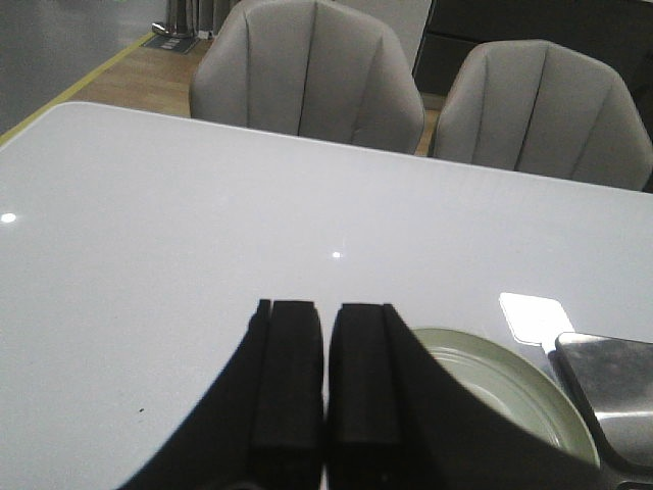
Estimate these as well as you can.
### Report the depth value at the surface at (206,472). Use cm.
6.4

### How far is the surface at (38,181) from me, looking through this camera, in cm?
62.4

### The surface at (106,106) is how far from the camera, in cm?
82.6

